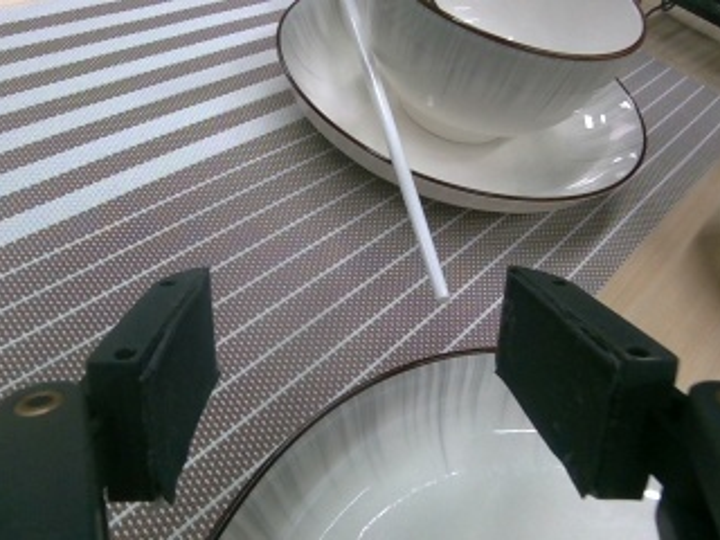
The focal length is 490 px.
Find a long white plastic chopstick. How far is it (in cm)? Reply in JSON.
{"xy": [437, 286], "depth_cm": 14.7}
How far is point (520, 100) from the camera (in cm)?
18.4
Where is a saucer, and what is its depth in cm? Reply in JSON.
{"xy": [541, 172], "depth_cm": 23.5}
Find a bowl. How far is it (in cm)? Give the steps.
Position in the image: (491, 64)
Endpoints: (381, 70), (617, 70)
Size in the image = 617 - 381 = 236 px
Real size: about 9.0 cm
Distance from the camera = focal length * real size / size in the image = 490 * 9.0 / 236 = 18.7 cm
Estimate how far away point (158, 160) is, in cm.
20.7
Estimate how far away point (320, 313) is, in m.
0.176
